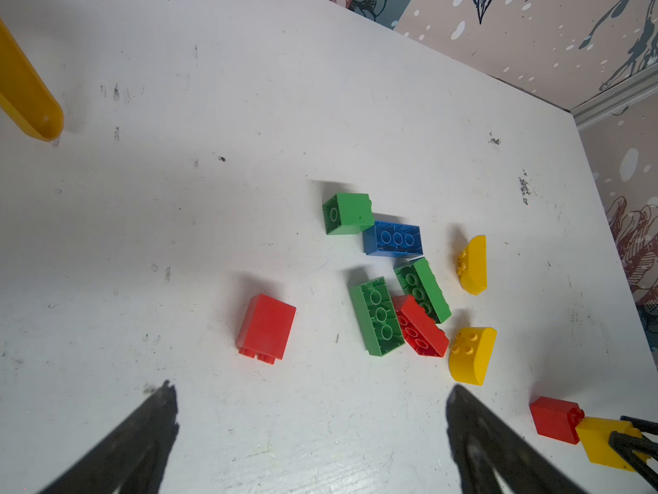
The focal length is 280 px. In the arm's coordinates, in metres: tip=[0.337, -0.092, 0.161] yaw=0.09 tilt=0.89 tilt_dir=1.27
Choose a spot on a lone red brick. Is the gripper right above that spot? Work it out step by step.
Lone red brick: pixel (266, 326)
Going straight down, the gripper lands at: (230, 367)
Offset right in the picture: about 0.019 m
Offset up in the picture: about 0.028 m
Picture right, in the arm's axes = (cos(yaw), sin(yaw)) = (cos(0.09), sin(0.09)) = (0.996, 0.090)
Picture up, in the arm's axes = (-sin(yaw), cos(yaw)) = (-0.090, 0.996)
Move = offset right * picture right + offset up * picture up = 0.019 * (0.996, 0.090) + 0.028 * (-0.090, 0.996) = (0.016, 0.030) m
Goal = tip + move = (0.337, -0.092) + (0.016, 0.030) = (0.353, -0.062) m
Length of the move = sqrt(0.016^2 + 0.030^2) = 0.034 m
Lined up (within 0.02 m)? 0.034 >= 0.02, so no
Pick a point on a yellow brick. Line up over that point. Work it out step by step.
Yellow brick: pixel (604, 441)
Going straight down, the gripper lands at: (230, 367)
Offset right in the picture: about 0.372 m
Offset up in the picture: about -0.073 m
Picture right, in the arm's axes = (cos(yaw), sin(yaw)) = (cos(0.09), sin(0.09)) = (0.996, 0.090)
Picture up, in the arm's axes = (-sin(yaw), cos(yaw)) = (-0.090, 0.996)
Move = offset right * picture right + offset up * picture up = 0.372 * (0.996, 0.090) + (-0.073) * (-0.090, 0.996) = (0.377, -0.039) m
Goal = tip + move = (0.337, -0.092) + (0.377, -0.039) = (0.714, -0.131) m
Length of the move = sqrt(0.377^2 + (-0.039)^2) = 0.379 m
Lined up before the move (within 0.02 m)? 0.379 >= 0.02, so no
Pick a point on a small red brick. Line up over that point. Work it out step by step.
Small red brick: pixel (553, 419)
Going straight down, the gripper lands at: (230, 367)
Offset right in the picture: about 0.375 m
Offset up in the picture: about -0.062 m
Picture right, in the arm's axes = (cos(yaw), sin(yaw)) = (cos(0.09), sin(0.09)) = (0.996, 0.090)
Picture up, in the arm's axes = (-sin(yaw), cos(yaw)) = (-0.090, 0.996)
Move = offset right * picture right + offset up * picture up = 0.375 * (0.996, 0.090) + (-0.062) * (-0.090, 0.996) = (0.379, -0.028) m
Goal = tip + move = (0.337, -0.092) + (0.379, -0.028) = (0.716, -0.120) m
Length of the move = sqrt(0.379^2 + (-0.028)^2) = 0.380 m
Lined up before the move (within 0.02 m)? 0.380 >= 0.02, so no
